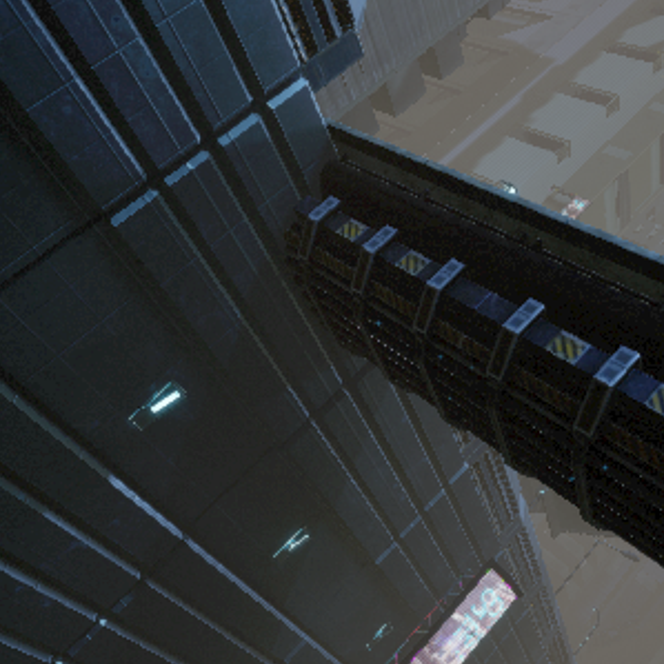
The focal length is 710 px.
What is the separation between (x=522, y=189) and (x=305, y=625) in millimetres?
37921

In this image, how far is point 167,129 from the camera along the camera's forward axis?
9.80 metres

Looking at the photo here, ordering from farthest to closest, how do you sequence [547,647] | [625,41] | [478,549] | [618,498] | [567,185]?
[625,41] → [567,185] → [547,647] → [478,549] → [618,498]

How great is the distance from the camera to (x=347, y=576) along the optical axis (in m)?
18.1

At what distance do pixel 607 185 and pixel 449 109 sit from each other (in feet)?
47.9

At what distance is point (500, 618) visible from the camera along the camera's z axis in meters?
26.0

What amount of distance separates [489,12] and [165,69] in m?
26.5

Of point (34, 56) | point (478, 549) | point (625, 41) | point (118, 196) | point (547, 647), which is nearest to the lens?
point (34, 56)

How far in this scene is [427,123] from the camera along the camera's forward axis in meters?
56.6

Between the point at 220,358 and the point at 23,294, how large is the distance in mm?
3278

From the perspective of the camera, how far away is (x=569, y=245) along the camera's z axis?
28.6ft

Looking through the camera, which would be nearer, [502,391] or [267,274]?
[502,391]

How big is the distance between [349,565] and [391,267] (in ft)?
34.1

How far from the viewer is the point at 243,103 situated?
33.8 feet

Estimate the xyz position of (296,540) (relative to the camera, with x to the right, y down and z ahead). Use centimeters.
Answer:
(-69, 460, 1584)

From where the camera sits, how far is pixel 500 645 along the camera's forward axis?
27.4 m

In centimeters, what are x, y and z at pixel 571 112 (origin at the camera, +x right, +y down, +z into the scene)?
(1814, -1646, 5140)

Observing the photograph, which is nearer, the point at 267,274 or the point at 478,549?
the point at 267,274

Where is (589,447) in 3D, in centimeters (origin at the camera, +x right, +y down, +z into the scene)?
(299, 134, 788)

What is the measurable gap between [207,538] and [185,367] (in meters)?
4.06

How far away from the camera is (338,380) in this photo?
1423 centimetres

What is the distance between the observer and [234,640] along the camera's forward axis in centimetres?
1593

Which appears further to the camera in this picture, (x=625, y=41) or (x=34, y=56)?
(x=625, y=41)
